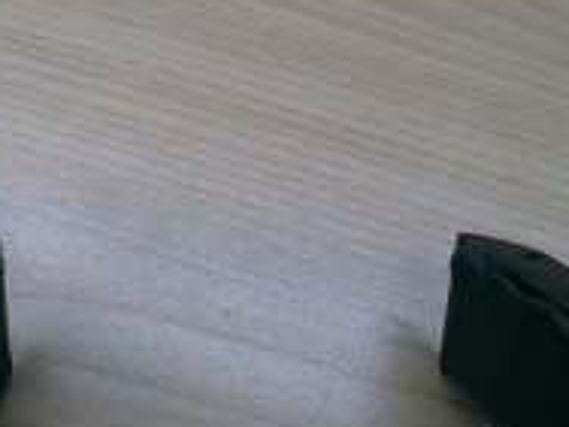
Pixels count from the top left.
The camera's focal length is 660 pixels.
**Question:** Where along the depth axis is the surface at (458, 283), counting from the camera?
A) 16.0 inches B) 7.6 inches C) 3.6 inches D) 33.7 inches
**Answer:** C) 3.6 inches

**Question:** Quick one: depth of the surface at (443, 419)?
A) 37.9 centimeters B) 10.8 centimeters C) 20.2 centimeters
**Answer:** B) 10.8 centimeters

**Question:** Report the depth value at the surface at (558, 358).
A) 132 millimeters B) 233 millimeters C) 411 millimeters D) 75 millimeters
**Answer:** D) 75 millimeters

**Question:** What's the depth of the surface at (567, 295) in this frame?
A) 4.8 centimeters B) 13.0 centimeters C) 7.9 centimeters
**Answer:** C) 7.9 centimeters

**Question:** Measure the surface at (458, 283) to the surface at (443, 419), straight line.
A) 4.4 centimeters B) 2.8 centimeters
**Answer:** B) 2.8 centimeters

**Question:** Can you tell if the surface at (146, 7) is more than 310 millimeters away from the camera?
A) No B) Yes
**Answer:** A) No

